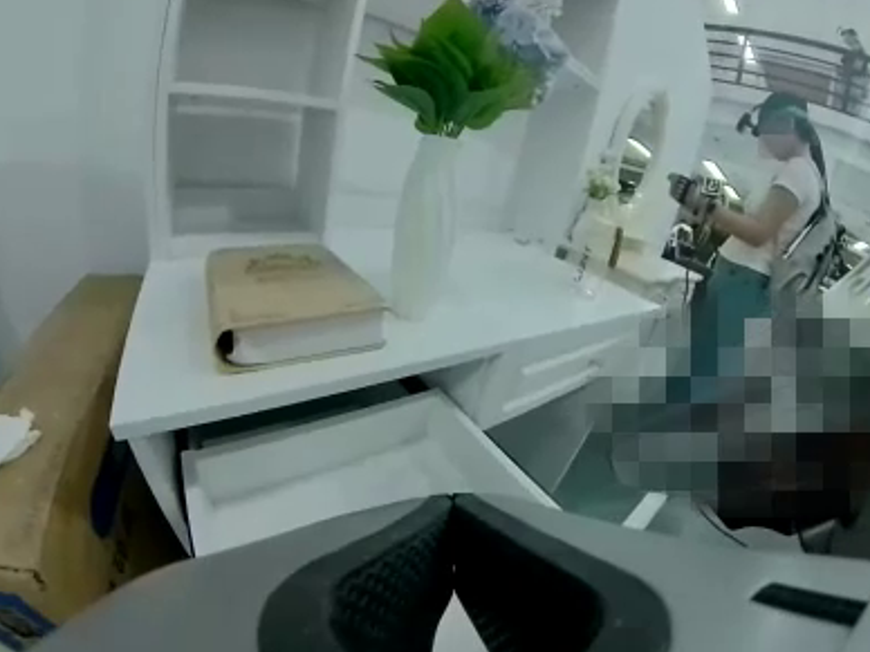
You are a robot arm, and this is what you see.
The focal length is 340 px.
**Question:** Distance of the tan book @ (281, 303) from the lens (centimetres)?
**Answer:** 28.8 cm

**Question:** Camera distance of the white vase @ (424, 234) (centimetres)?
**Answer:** 35.2 cm

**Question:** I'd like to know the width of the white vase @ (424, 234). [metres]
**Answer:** 0.063 m

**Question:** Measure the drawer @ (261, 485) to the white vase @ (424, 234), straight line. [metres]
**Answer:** 0.352 m

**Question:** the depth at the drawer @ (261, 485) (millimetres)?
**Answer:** 362 mm

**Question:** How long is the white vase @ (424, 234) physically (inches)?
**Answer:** 8.1 in

